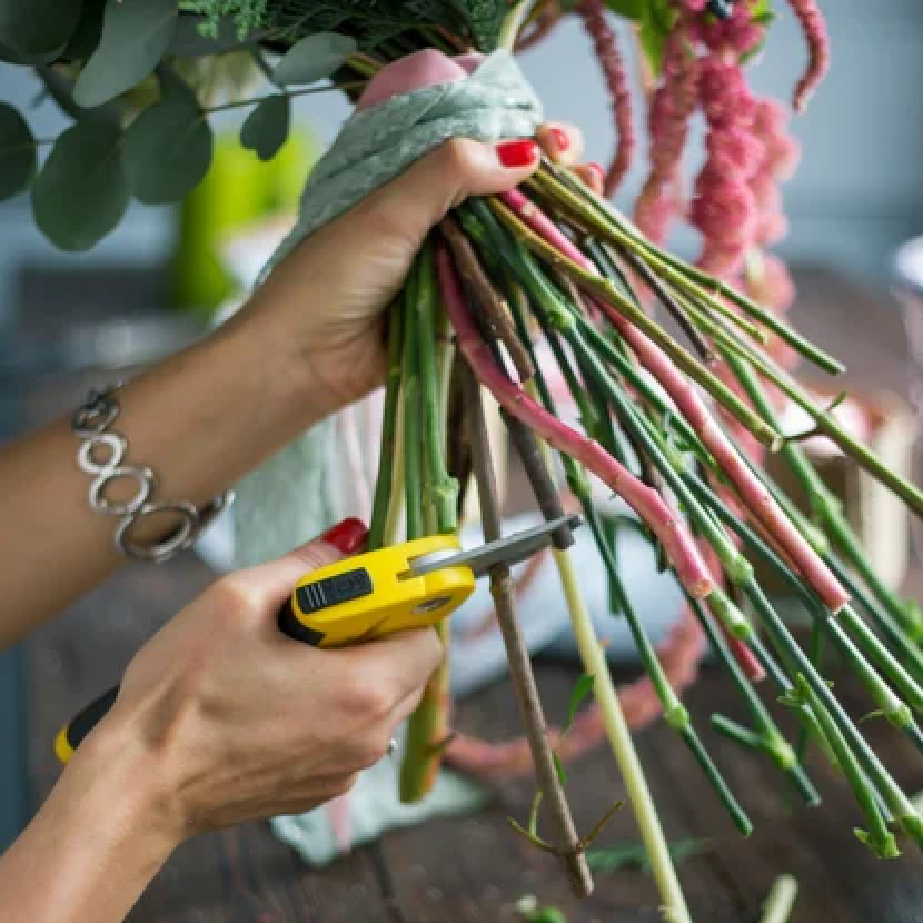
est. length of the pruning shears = 0.174 m
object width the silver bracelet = 0.026 m
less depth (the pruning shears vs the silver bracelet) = the pruning shears
